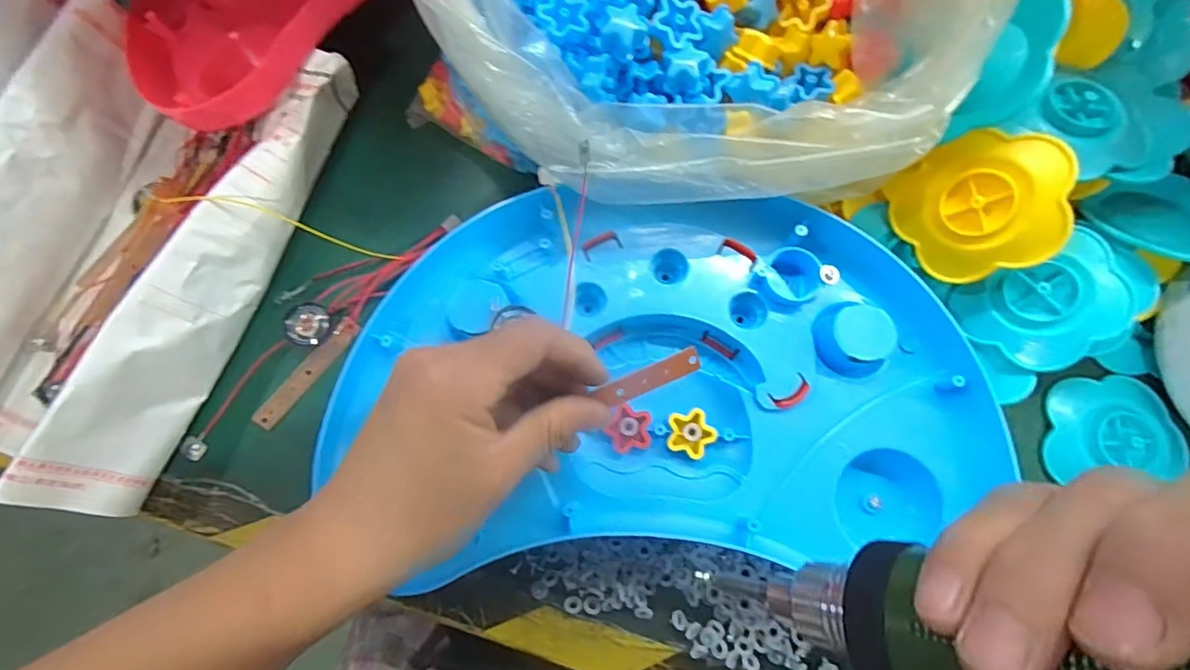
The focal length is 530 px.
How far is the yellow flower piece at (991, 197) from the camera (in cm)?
28.6
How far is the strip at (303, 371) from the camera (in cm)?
33.0
